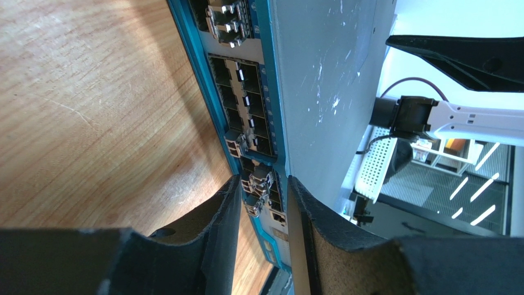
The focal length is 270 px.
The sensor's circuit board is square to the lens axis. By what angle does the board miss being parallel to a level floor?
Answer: 64°
